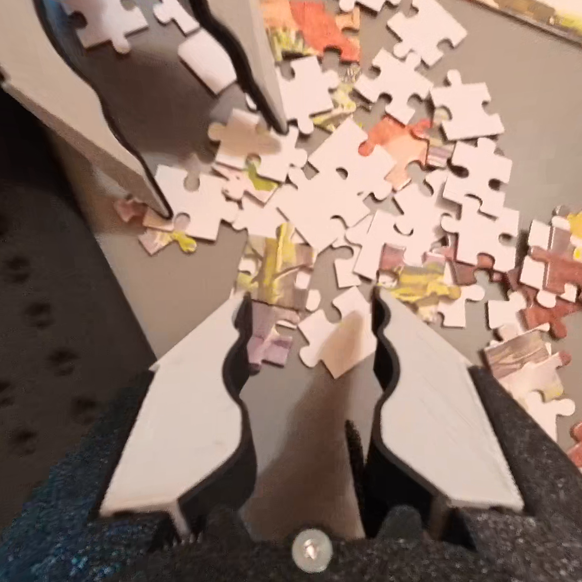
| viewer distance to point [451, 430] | 6.9 centimeters |
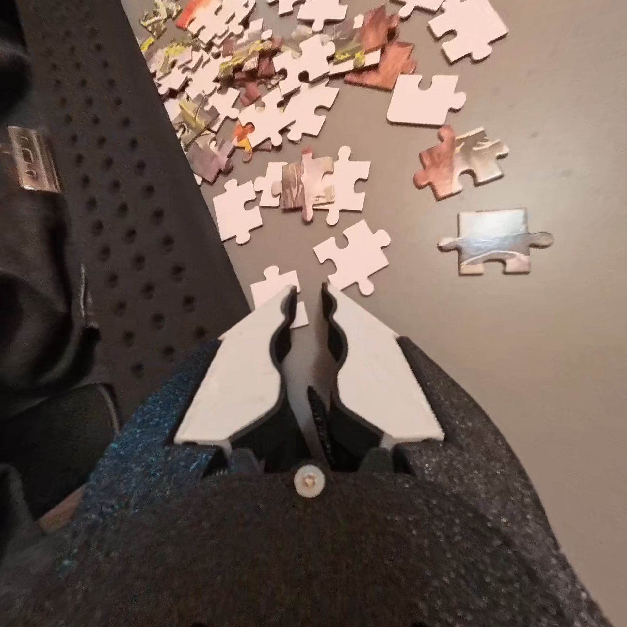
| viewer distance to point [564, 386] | 12.0 centimeters |
